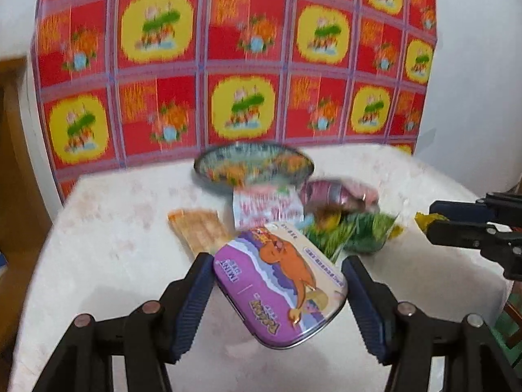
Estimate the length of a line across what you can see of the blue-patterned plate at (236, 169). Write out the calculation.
True size ≈ 16.8 cm
Edges: (195, 171), (310, 158)
Size in the image = √((310 − 195)² + (171 − 158)²) = 116 px
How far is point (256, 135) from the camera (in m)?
0.448
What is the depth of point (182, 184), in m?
0.328
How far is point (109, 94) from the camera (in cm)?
30.6
